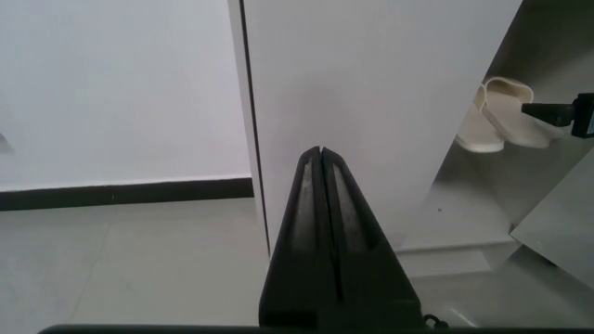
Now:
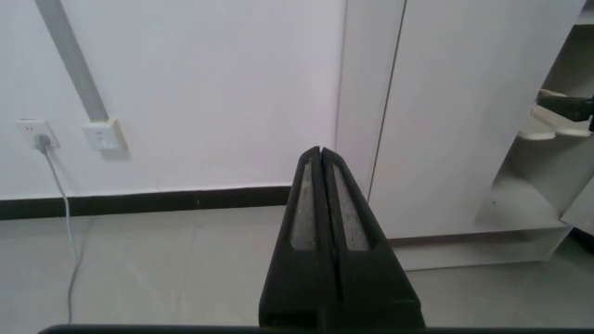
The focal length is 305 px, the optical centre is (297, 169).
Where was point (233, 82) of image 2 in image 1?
[111, 61]
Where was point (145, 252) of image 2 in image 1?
[44, 256]
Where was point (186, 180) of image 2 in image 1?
[89, 174]
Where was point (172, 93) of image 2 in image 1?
[37, 75]
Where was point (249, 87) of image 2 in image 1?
[133, 68]
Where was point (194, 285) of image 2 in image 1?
[91, 296]
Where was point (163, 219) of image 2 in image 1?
[71, 216]
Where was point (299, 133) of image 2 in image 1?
[210, 122]
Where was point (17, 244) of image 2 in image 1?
out of view
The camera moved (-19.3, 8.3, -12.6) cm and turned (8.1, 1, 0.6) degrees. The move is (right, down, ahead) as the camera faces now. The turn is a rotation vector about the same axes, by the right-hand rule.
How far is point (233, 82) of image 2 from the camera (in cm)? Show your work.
Match in image 1: (111, 61)
Lens distortion: small
With the camera's turn undone = (111, 61) rotated by (-8.1, -1, -0.6) degrees = (110, 109)
Disparity in x = 110 − 233 = -123 px
Pixels from centre = 110 − 297 = -187 px
Depth = (focal length × move right − pixels from centre × move ahead) ÷ disparity = (305 × (-19.3) − (-187) × (-12.6)) ÷ (-123) = (-5886.5 − 2356.2) ÷ (-123) = -8242.7 ÷ (-123) = 67.0 cm
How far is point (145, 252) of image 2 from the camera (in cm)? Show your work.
Match in image 1: (44, 256)
Lens distortion: small
With the camera's turn undone = (44, 256) rotated by (-8.1, -1, -0.6) degrees = (22, 310)
Disparity in x = 22 − 145 = -123 px
Pixels from centre = 22 − 297 = -275 px
Depth = (focal length × move right − pixels from centre × move ahead) ÷ disparity = (305 × (-19.3) − (-275) × (-12.6)) ÷ (-123) = (-5886.5 − 3465) ÷ (-123) = -9351.5 ÷ (-123) = 76.0 cm
